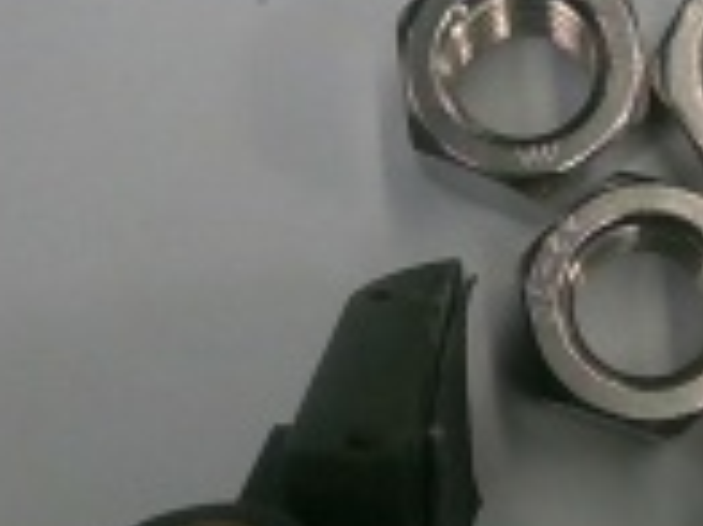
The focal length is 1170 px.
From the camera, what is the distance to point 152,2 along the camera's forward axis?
0.120 metres

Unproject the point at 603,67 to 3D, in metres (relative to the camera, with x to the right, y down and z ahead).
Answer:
(0.022, -0.017, 0.099)

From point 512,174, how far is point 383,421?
0.104 feet

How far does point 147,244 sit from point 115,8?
23 millimetres

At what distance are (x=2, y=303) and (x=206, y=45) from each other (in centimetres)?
3.1

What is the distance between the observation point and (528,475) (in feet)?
0.345

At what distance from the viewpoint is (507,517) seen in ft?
0.343

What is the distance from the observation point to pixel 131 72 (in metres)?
0.119

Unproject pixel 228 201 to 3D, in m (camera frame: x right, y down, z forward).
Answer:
(-0.011, -0.005, 0.115)

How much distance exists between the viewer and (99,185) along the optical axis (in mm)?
117

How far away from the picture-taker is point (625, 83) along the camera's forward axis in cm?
9.8

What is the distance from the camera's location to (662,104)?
0.106m

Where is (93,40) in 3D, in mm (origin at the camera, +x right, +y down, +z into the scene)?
(-24, -21, 120)

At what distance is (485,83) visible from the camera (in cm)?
11.2

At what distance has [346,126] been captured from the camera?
0.374 ft
